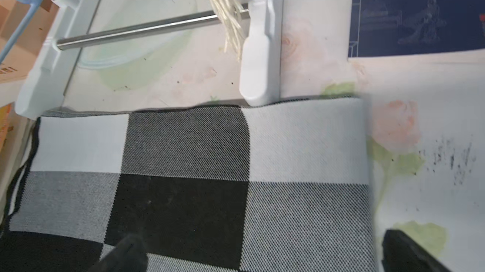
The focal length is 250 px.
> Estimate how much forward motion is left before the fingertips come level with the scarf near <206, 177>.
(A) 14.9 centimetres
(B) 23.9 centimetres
(A)
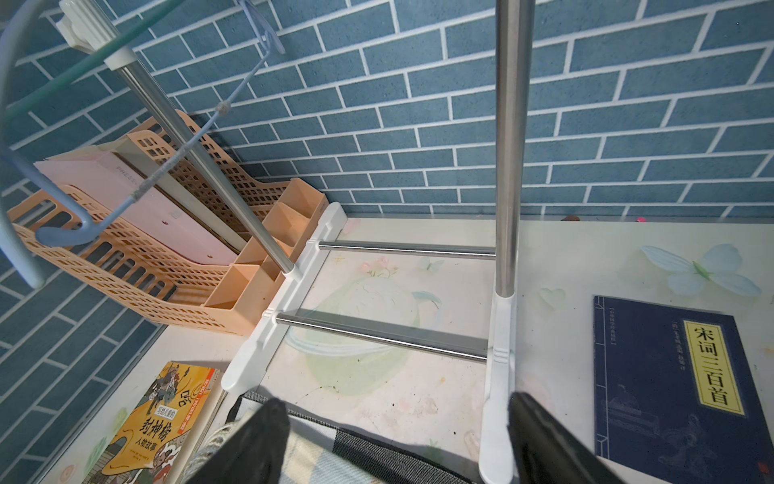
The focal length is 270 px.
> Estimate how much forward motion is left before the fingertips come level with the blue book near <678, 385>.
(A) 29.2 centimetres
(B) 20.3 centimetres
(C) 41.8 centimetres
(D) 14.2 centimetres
(D)
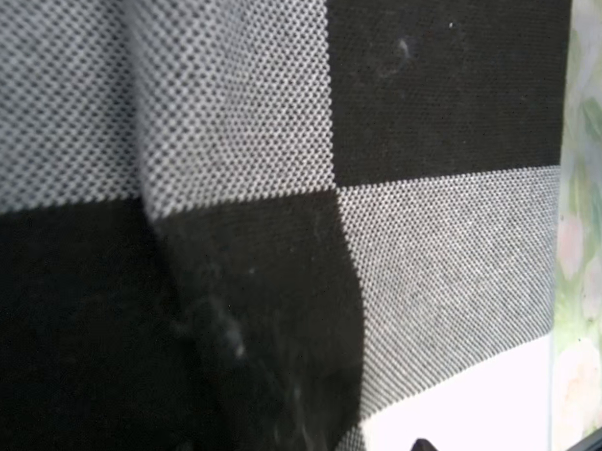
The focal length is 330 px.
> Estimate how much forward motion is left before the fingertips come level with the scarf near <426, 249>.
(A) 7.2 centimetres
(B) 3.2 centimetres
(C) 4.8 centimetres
(C)
